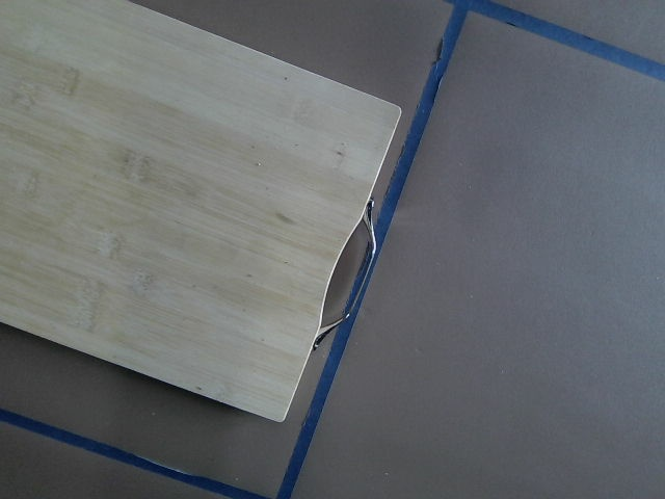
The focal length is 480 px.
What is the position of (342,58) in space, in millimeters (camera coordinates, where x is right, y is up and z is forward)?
(6, 132, 335)

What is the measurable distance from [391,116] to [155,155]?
0.540 feet

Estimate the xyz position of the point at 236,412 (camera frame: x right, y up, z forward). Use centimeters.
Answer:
(-7.3, -12.3, 36.1)

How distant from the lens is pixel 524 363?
360 mm

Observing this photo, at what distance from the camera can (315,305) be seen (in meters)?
0.341

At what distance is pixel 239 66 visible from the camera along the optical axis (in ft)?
1.074

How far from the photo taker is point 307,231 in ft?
1.102

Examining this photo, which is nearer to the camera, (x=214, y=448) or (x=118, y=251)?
(x=118, y=251)

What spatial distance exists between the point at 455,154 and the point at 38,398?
35.8 cm

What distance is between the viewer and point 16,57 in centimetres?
32.5

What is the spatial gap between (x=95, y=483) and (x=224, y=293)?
0.185 metres

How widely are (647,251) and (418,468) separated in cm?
23.5

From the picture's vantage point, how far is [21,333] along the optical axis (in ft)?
1.160

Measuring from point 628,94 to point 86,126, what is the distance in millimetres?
378

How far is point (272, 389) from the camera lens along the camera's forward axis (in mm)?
348

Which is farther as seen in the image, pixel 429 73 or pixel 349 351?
pixel 349 351

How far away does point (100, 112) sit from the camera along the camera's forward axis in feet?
1.077

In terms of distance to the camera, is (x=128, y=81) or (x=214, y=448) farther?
(x=214, y=448)

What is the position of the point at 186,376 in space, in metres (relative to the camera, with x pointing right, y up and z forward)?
(-0.106, -0.093, 0.347)

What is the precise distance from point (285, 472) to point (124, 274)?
19.1 cm

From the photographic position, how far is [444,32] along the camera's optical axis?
333 mm
